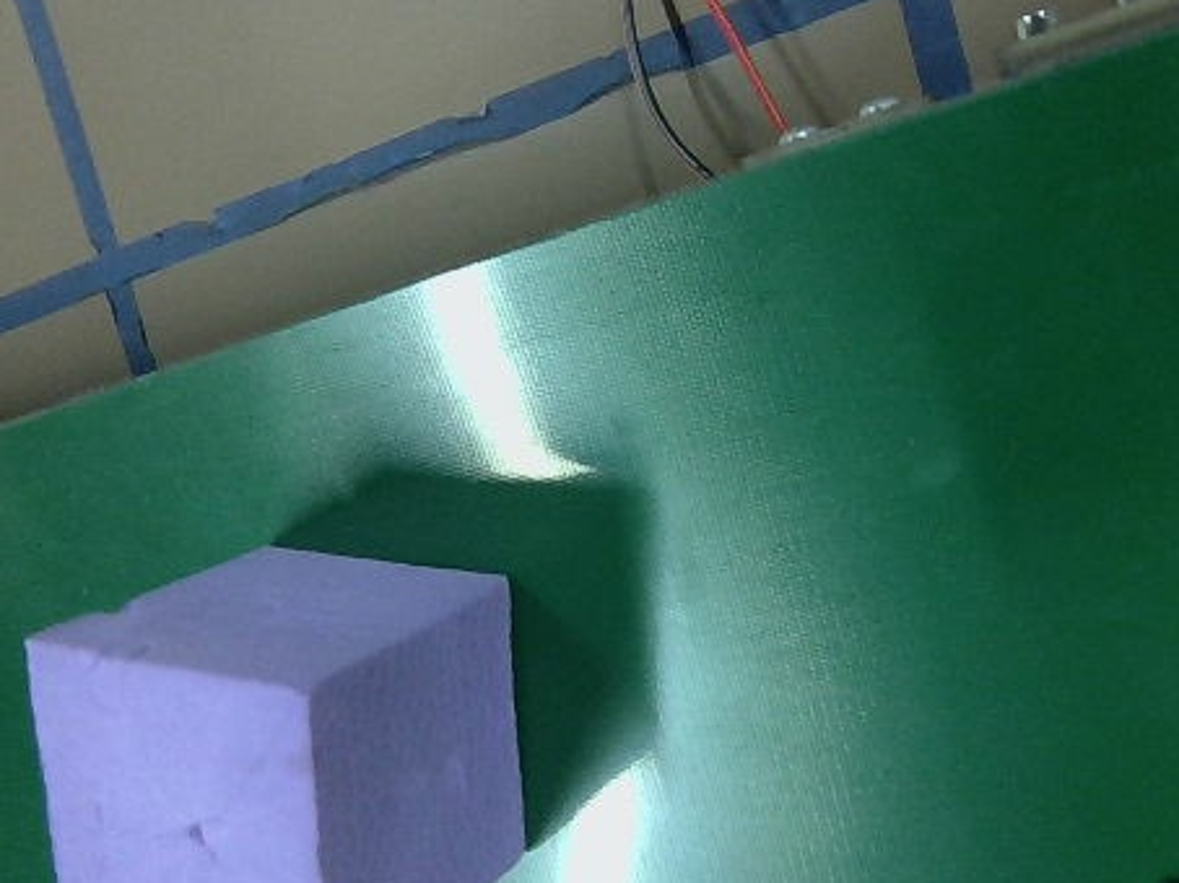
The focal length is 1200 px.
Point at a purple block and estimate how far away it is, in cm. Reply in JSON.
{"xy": [273, 803], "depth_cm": 18.9}
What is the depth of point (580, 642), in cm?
22.9
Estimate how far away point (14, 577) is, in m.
0.283
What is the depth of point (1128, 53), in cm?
17.6
